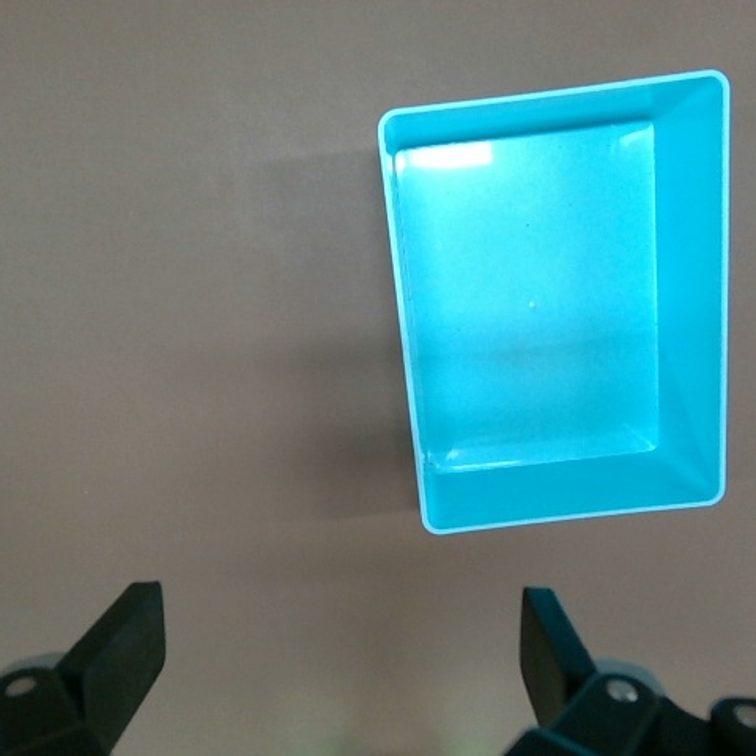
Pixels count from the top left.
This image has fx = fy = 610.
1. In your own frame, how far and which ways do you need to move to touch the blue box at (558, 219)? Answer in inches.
right 6.3 in, up 6.1 in, forward 14.8 in
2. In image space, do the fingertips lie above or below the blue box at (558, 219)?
below
